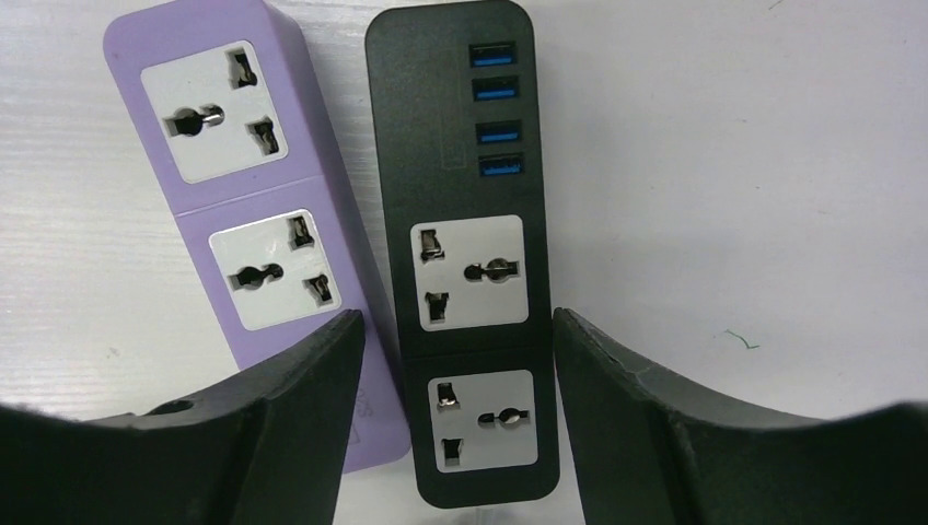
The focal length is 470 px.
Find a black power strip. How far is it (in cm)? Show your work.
Location: (472, 252)
Endpoints: (390, 261), (546, 246)
Apparent size = √((546 − 390)² + (261 − 246)²) = 157 px
Actual size ≈ 4.8 cm
Distance = focal length × actual size ÷ apparent size = 470 × 4.8 ÷ 157 = 14.4 cm
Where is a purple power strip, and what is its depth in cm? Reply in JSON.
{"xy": [242, 219], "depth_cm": 14.5}
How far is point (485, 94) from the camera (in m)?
0.138
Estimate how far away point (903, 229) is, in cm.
18.5
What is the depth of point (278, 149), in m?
0.142
